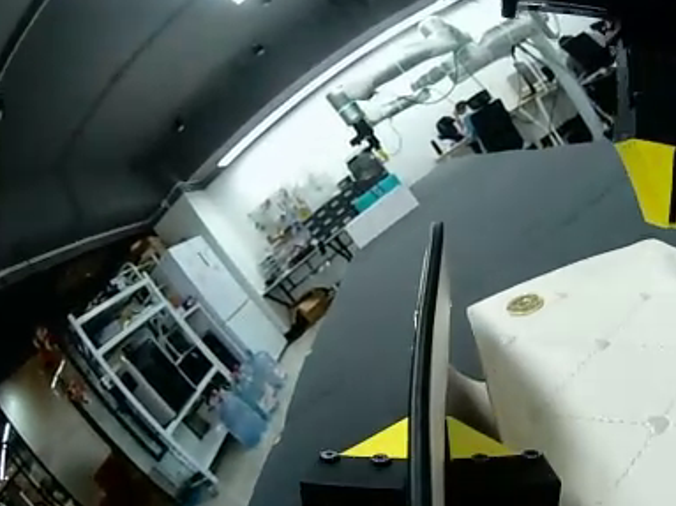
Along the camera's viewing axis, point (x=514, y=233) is 0.49m out.
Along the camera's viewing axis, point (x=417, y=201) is 1.56m out.
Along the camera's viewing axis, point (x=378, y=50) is 5.46m out.
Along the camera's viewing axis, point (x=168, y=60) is 3.78m out.
